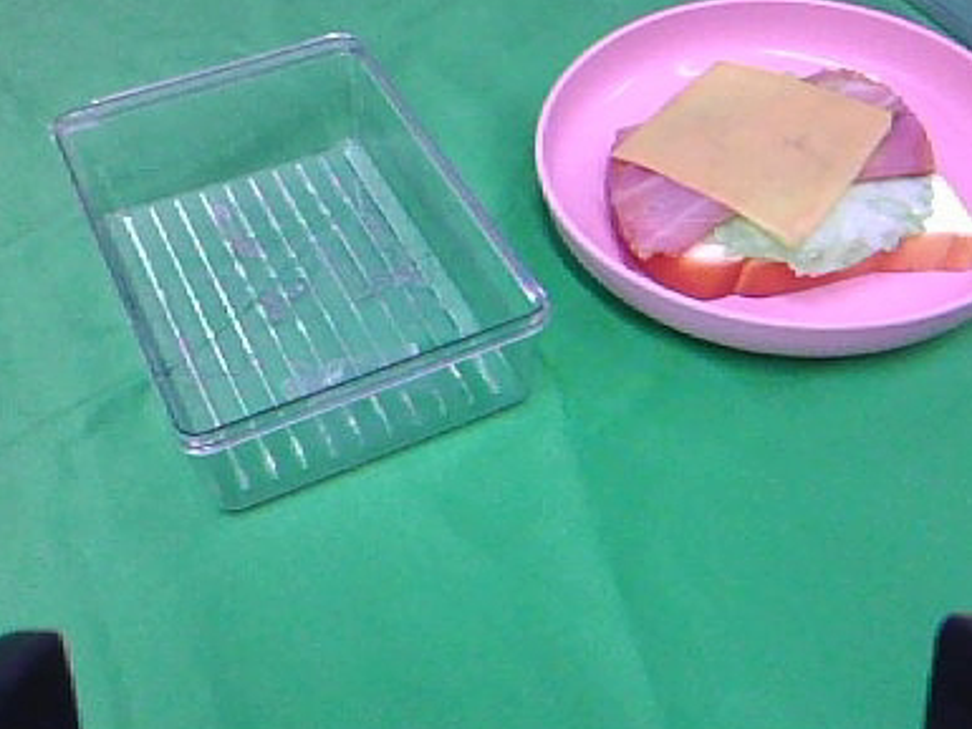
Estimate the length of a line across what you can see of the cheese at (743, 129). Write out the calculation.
True size ~ 8.4 cm
Endpoints: (676, 95), (849, 184)
Apparent size = sqrt((849 - 676)**2 + (184 - 95)**2) = 195 px
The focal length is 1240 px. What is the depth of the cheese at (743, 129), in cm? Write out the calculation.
Distance from the camera = focal length * true size / apparent size = 1240 * 8.4 / 195 = 53.4 cm
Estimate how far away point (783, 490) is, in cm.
43.5
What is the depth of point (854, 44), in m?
0.569
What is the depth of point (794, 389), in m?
0.465
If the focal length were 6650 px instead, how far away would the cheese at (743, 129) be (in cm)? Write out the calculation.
Distance from the camera = focal length * true size / apparent size = 6650 * 8.4 / 195 = 286.5 cm
